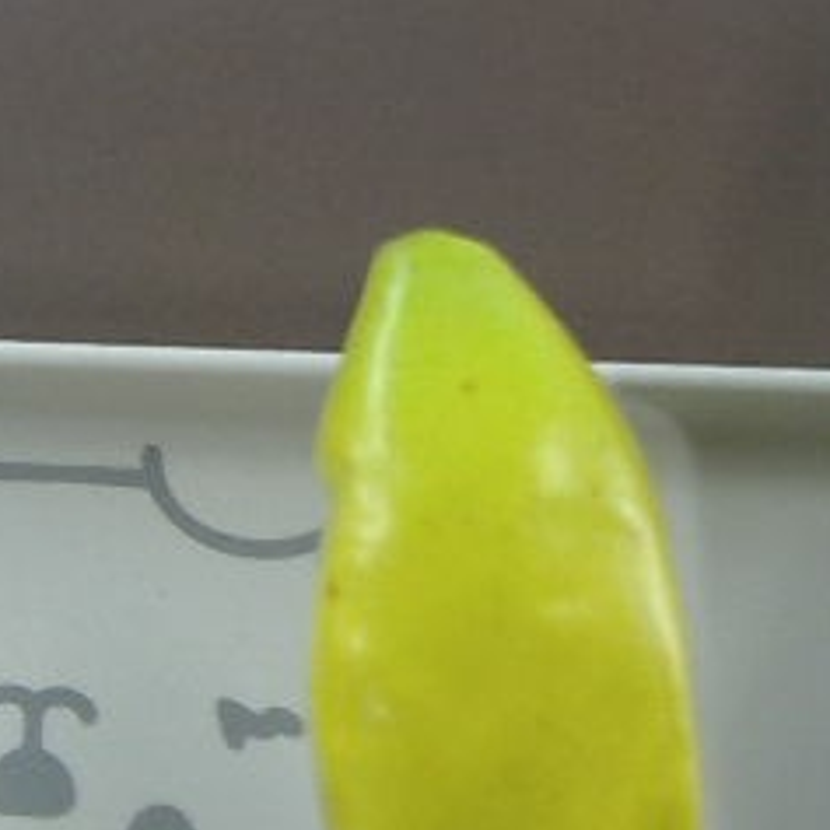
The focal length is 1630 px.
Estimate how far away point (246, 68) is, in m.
0.220
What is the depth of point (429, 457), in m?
0.147
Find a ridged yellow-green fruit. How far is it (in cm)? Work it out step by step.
Position in the image: (506, 723)
Edge pixels: (315, 676), (680, 631)
Size in the image = √((680 − 315)² + (676 − 631)²) = 368 px
Physical size ≈ 3.2 cm
Depth = focal length × physical size / size in the image = 1630 × 3.2 / 368 = 14.2 cm
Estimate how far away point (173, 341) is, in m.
0.213
